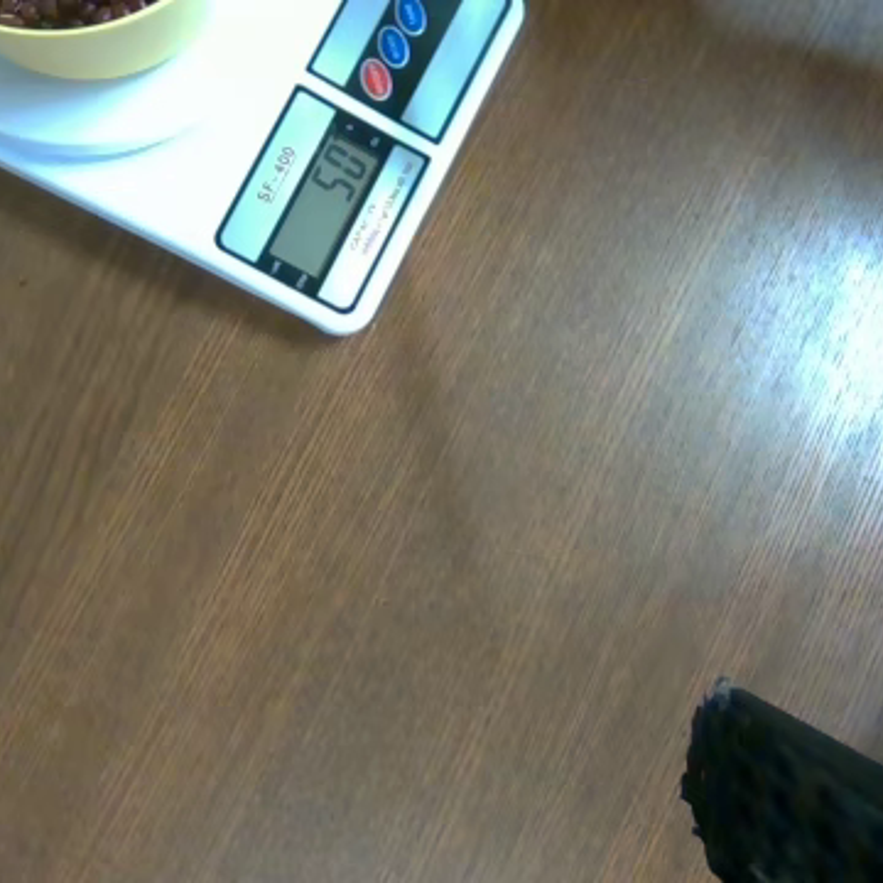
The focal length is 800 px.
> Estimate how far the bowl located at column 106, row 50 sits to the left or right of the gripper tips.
left by 6.8 cm
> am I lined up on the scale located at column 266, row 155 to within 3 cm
no
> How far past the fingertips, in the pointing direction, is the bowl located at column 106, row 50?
19.5 cm
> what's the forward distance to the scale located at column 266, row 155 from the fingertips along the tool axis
23.1 cm
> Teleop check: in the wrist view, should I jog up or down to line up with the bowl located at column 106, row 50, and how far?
up by 7.4 cm
